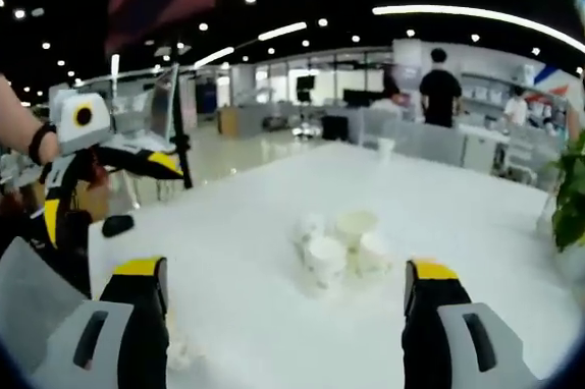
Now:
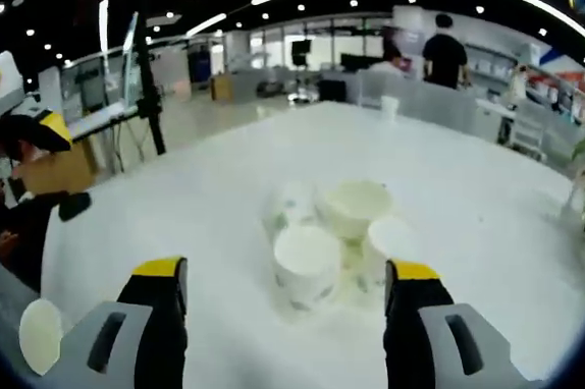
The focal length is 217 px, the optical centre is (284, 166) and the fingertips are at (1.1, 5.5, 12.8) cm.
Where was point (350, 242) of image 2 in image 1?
[351, 249]
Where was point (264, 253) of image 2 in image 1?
[293, 264]
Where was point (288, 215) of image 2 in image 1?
[312, 234]
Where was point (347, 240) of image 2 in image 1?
[350, 249]
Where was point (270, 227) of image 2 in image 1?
[298, 242]
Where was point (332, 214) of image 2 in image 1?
[341, 232]
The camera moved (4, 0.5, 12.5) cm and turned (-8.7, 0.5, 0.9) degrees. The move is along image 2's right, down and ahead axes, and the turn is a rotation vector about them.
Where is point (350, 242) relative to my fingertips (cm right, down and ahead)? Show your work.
Match in image 1: (351, 249)
Lens distortion: too large to triangulate
Depth by eye ~ 19.6 cm
Right of the camera ~ 6.4 cm
Down from the camera ~ 7.5 cm
Offset = (right, down, depth) - fingertips = (6.4, 7.5, 19.6) - (1.1, 5.5, 12.8) = (5.3, 2.0, 6.8) cm
Between the fingers? no
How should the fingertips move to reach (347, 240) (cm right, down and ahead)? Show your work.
Match in image 1: (350, 249)
Lens distortion: too large to triangulate
Depth by eye ~ 19.8 cm
Right of the camera ~ 6.1 cm
Down from the camera ~ 7.3 cm
Offset = (right, down, depth) - fingertips = (6.1, 7.3, 19.8) - (1.1, 5.5, 12.8) = (5.0, 1.8, 7.0) cm
Between the fingers? no
